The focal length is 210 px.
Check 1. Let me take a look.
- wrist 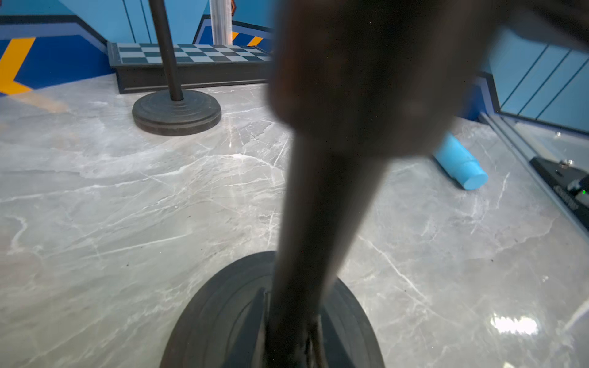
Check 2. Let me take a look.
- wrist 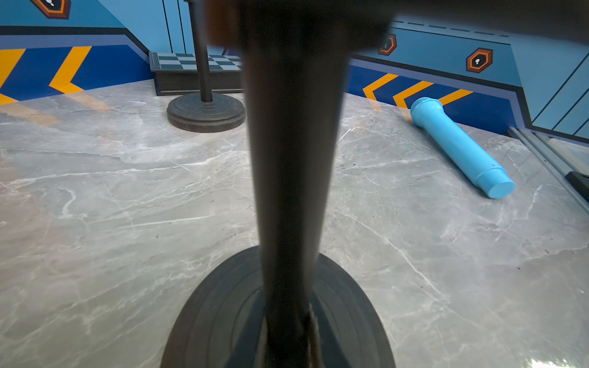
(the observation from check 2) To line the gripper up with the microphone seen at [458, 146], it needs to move 23.9 cm right.
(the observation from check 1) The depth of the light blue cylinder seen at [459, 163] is 25.3 cm.
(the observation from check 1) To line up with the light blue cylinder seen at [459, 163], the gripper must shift right.
